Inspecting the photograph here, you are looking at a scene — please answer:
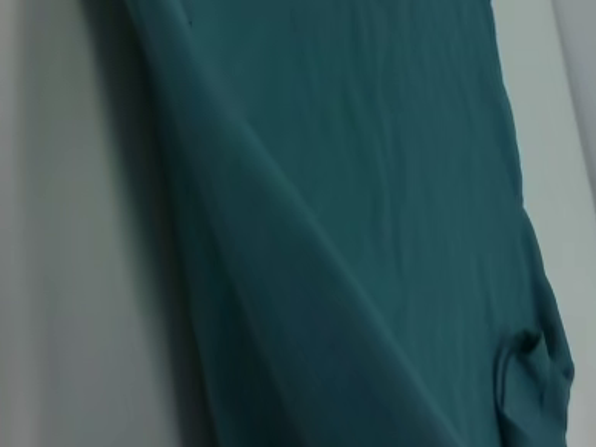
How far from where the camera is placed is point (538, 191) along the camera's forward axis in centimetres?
79.4

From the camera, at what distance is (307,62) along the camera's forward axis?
41.5 centimetres

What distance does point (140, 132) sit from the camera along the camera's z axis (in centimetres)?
28.4

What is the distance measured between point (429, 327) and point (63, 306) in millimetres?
259

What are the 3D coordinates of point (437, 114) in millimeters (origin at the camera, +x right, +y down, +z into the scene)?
(86, -67, 577)

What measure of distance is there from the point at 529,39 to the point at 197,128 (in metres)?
0.744

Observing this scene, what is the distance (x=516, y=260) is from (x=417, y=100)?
0.157 metres

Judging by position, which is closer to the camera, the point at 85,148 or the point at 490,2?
the point at 85,148

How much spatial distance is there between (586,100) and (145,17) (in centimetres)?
89.7

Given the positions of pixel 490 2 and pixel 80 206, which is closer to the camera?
pixel 80 206

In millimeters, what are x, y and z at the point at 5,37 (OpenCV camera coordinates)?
(-75, -48, 240)

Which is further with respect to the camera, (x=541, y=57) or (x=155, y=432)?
(x=541, y=57)

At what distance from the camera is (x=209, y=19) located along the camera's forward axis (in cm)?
34.2

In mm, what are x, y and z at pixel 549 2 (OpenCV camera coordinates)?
(308, -272, 1154)

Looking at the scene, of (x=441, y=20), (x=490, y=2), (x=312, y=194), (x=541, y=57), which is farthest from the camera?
(x=541, y=57)

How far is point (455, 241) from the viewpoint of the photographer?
0.537 m

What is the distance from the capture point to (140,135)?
28.3cm

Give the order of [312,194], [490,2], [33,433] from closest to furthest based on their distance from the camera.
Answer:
[33,433] < [312,194] < [490,2]

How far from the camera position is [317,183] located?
38.8 centimetres

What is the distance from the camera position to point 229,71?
1.131 feet

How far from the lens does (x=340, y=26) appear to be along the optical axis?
467mm

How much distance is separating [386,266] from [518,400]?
168 mm

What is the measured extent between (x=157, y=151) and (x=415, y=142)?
0.258 meters
